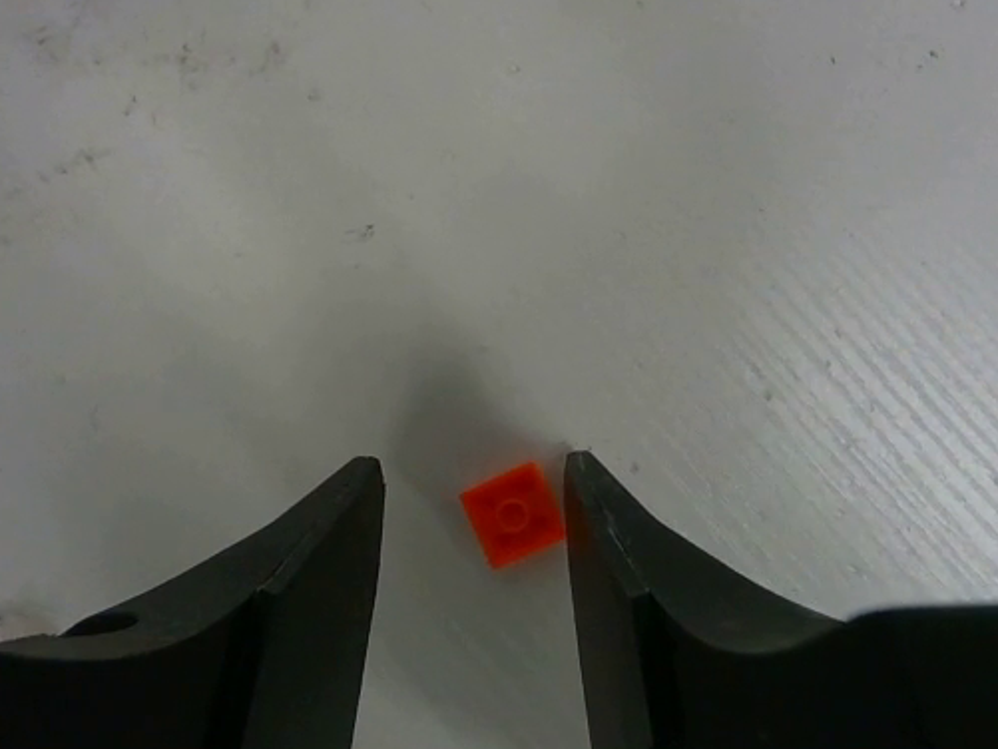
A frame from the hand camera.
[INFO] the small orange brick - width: 17 mm
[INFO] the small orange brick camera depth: 151 mm
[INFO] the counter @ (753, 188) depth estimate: 150 mm
